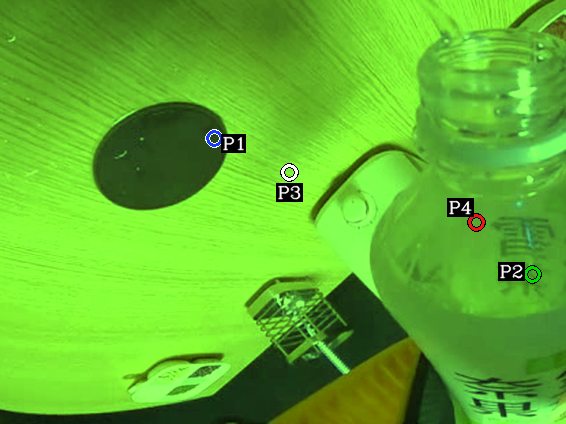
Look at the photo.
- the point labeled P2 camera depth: 6.8 cm
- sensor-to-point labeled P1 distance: 28.7 cm
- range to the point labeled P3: 37.3 cm
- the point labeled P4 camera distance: 7.3 cm
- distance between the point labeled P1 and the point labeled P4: 23.4 cm
